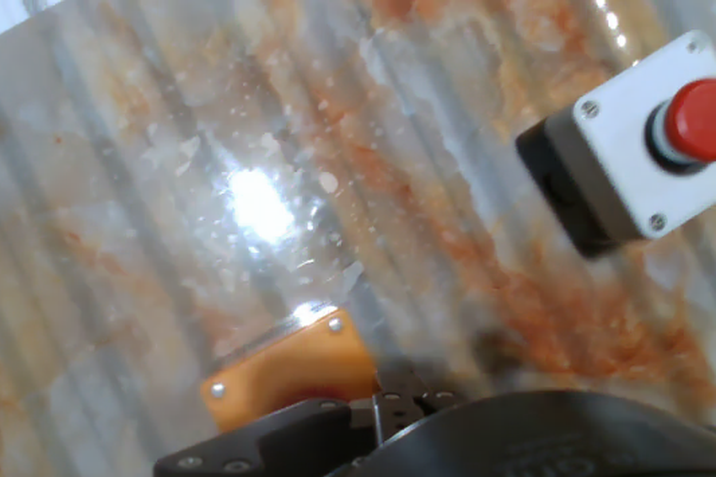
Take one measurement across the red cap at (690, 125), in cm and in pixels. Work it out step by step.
Real size ≈ 2.9 cm
Edge pixels: (690, 83), (690, 156)
Size in the image = 156 - 83 = 73 px
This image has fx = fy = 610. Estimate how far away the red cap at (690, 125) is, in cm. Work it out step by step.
Depth = focal length * real size / size in the image = 610 * 2.9 / 73 = 24.2 cm
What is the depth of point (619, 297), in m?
0.339
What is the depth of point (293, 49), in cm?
33.7
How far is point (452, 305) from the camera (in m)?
0.334
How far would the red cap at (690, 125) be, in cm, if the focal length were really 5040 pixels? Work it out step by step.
Depth = focal length * real size / size in the image = 5040 * 2.9 / 73 = 200.2 cm
